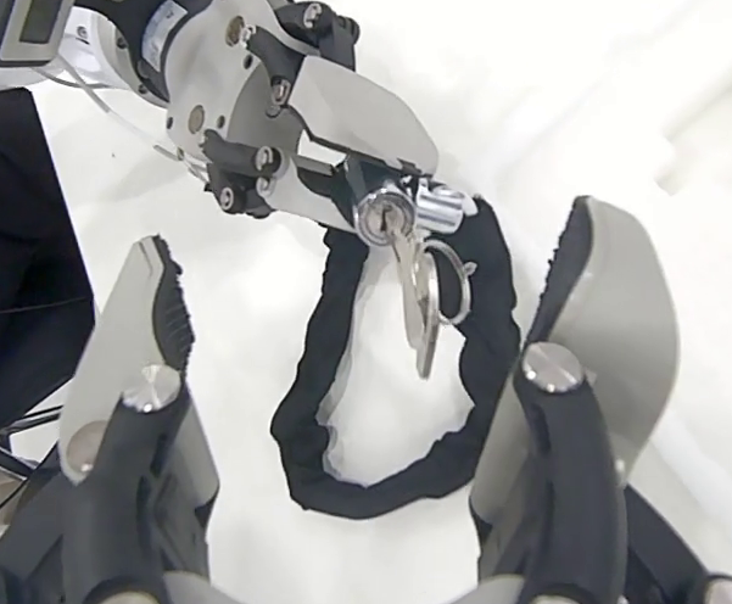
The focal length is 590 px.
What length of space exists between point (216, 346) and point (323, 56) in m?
0.24

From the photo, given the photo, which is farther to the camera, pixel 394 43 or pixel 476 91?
pixel 394 43

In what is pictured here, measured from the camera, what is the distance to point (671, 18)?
0.786 feet

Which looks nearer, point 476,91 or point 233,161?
point 233,161

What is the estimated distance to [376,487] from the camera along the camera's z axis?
31.5 cm

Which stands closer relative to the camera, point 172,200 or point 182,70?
point 182,70

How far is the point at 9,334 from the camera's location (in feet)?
2.19

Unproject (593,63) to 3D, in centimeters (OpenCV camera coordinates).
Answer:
(10.3, -10.9, 25.4)

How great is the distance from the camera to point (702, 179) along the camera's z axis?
0.23 metres

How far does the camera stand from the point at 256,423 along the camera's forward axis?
377 millimetres

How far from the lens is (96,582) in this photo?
6.5 centimetres

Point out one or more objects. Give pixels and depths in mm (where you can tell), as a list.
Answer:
- key (413,300)
- cylinder (387,214): 180 mm

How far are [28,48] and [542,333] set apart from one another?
0.594ft

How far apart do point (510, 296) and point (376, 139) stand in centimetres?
10.8

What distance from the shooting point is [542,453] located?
0.263 ft

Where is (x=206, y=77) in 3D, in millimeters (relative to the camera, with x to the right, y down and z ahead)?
(-68, -93, 231)

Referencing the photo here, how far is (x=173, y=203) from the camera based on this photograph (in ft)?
1.43

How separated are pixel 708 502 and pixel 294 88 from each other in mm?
214
